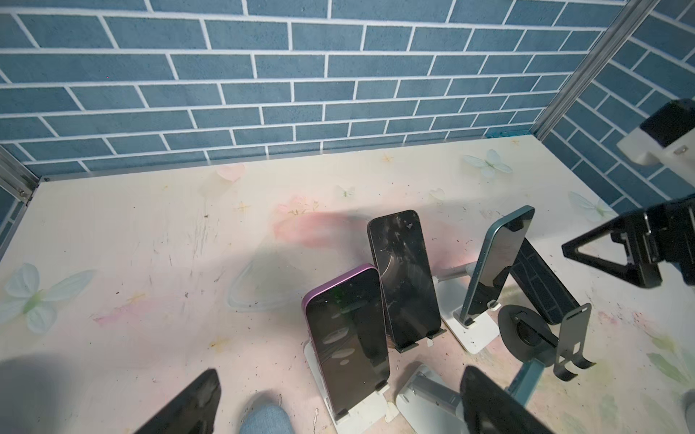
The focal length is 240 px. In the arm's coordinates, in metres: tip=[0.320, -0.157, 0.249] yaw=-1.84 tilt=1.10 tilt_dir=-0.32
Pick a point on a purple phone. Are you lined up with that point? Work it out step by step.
Purple phone: at (346, 330)
Spot straight below the gripper: (311, 413)
Offset right in the image ≈ 0.022 m
Offset up in the image ≈ 0.051 m
Image right, in the arm's axes = (cos(yaw), sin(yaw)) = (cos(-1.84), sin(-1.84)) = (-0.266, -0.964)
Image up, in the arm's axes = (-sin(yaw), cos(yaw)) = (0.964, -0.266)
Move = offset right × image right + offset up × image up = 0.022 × (-0.266, -0.964) + 0.051 × (0.964, -0.266) = (0.043, -0.035) m
New position = tip + move = (0.320, -0.157) + (0.043, -0.035) = (0.363, -0.192) m
Distance to move = √(0.043² + (-0.035)²) = 0.055 m
Lined up (within 0.02 m)? 0.055 ≥ 0.02, so no
